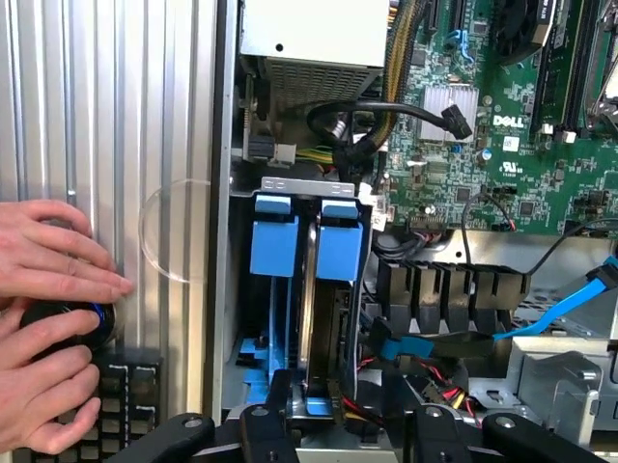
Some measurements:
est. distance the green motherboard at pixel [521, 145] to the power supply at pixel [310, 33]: 24cm
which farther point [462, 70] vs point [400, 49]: point [462, 70]
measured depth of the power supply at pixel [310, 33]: 16cm
